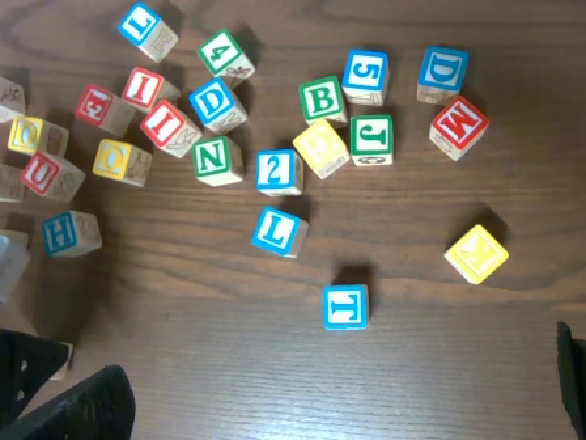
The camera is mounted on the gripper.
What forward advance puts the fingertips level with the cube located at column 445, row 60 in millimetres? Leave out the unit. 259
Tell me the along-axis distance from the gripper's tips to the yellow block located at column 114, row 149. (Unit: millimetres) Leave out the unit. 270
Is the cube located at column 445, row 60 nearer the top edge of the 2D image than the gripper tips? yes
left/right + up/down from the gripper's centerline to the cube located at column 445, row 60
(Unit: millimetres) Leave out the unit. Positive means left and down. [-80, -58]
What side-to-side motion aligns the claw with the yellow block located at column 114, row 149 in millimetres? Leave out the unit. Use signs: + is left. 180
